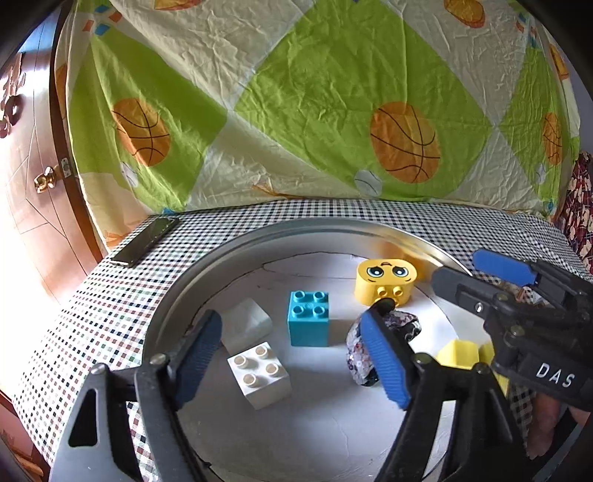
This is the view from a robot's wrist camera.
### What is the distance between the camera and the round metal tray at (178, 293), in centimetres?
18.1 centimetres or so.

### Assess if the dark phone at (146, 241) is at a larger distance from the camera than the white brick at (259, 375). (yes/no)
Yes.

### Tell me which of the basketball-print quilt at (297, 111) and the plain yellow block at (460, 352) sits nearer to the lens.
The plain yellow block is the nearer one.

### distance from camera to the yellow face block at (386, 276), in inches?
The depth is 8.0 inches.

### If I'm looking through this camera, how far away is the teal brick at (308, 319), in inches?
It's 6.5 inches away.

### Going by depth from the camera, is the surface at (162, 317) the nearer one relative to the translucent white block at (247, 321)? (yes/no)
Yes.

